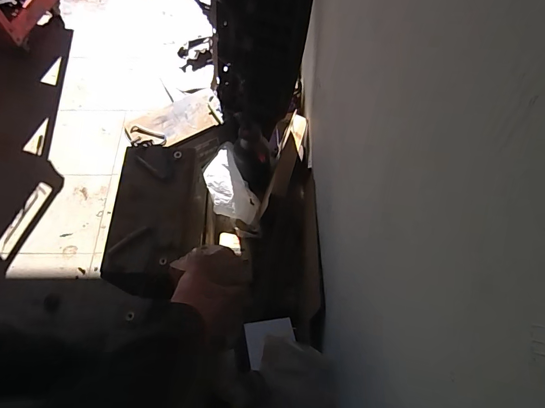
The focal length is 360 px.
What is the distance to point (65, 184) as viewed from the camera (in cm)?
130.2

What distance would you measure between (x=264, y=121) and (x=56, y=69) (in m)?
0.973

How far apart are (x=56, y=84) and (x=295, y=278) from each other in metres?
1.296

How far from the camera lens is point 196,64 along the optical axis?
155.3 centimetres

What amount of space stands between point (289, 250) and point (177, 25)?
1214 mm

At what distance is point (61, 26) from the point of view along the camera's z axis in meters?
1.661

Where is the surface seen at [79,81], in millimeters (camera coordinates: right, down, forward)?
(-838, -533, 1567)

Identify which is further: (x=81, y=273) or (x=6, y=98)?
(x=6, y=98)

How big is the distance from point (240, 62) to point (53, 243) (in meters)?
0.861

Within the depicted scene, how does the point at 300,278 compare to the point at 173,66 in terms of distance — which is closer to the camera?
the point at 300,278

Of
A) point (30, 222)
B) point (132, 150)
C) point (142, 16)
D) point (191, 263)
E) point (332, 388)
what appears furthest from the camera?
point (142, 16)

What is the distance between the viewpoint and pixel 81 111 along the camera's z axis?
146.8 cm

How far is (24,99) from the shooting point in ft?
5.018

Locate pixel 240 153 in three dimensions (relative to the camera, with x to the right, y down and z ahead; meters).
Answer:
(-0.101, -0.161, 1.145)

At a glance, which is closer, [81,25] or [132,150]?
[132,150]

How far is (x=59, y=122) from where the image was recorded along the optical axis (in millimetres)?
1434

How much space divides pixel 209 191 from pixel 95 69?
3.027ft

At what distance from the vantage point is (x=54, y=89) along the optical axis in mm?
1513

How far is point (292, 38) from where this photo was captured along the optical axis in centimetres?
97.9

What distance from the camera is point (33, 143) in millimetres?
1387

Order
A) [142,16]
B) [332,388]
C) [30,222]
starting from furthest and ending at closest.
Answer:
1. [142,16]
2. [30,222]
3. [332,388]

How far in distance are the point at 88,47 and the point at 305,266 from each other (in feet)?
4.632

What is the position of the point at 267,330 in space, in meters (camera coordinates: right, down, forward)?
(-0.012, 0.326, 0.928)
